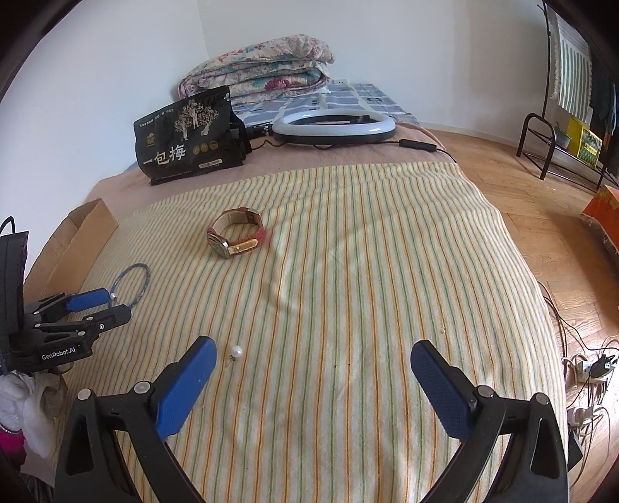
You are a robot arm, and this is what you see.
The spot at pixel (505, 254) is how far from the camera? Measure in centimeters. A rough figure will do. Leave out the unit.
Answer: 19
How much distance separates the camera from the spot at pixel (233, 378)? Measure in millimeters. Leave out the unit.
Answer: 151
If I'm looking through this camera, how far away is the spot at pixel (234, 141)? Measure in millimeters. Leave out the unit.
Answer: 343
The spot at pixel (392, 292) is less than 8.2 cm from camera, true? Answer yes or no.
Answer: no
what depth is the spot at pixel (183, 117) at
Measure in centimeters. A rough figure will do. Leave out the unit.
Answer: 32
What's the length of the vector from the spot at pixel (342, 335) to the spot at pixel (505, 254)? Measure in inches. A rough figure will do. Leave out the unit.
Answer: 8
